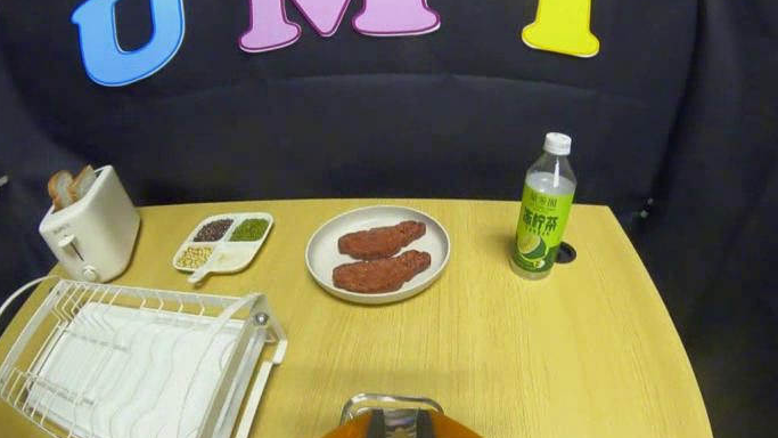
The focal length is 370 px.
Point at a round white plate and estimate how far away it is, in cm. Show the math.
Location: (378, 254)
Edges: (305, 254), (449, 254)
Span in pixels = 449 - 305 = 144 px
Actual span ~ 19.7 cm
Distance from the camera = focal length * actual span / span in pixels = 370 * 19.7 / 144 = 50.6 cm
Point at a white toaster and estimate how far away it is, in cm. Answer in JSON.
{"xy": [90, 226], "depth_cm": 43.5}
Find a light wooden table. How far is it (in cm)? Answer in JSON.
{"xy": [554, 378], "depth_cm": 35.6}
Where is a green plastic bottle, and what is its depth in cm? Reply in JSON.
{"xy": [545, 210], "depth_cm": 39.8}
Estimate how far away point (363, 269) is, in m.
0.475
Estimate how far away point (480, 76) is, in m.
0.562
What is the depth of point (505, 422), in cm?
32.2
